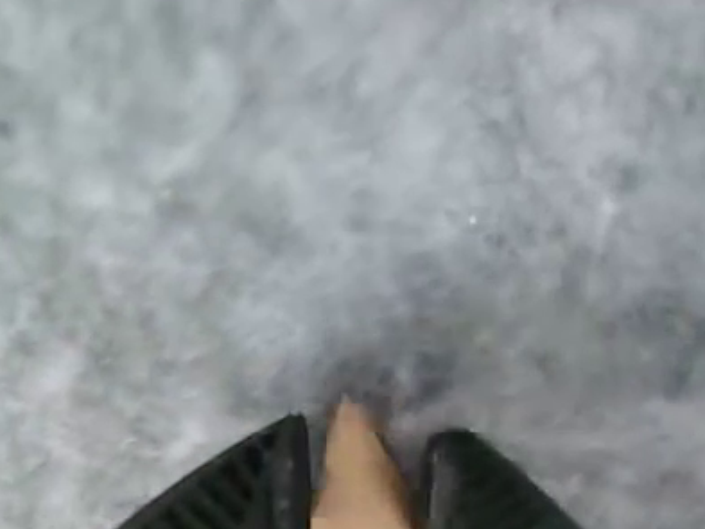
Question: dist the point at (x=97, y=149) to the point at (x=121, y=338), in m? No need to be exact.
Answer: 0.03 meters.

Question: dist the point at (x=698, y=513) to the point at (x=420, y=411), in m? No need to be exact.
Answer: 0.05 meters.

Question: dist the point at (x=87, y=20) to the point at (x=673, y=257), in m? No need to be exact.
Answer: 0.08 meters.

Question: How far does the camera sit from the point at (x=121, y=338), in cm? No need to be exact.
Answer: 11 centimeters.

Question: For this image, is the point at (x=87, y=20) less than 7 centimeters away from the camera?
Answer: No.

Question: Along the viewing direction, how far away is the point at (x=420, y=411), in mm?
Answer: 117 millimeters.

